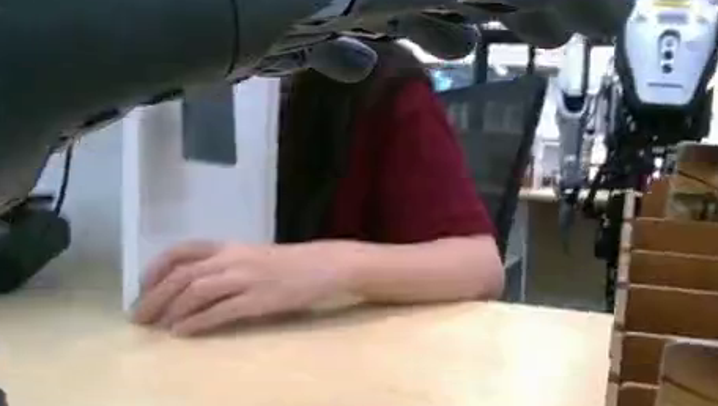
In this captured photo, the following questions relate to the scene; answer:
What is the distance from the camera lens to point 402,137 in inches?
31.30

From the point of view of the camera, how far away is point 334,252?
0.579m

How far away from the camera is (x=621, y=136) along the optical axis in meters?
2.045

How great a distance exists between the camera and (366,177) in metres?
0.814

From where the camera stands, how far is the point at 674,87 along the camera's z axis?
1928mm

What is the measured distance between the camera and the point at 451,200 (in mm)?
749

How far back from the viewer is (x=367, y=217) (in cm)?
80.9

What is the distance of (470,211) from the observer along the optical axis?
74.8 cm
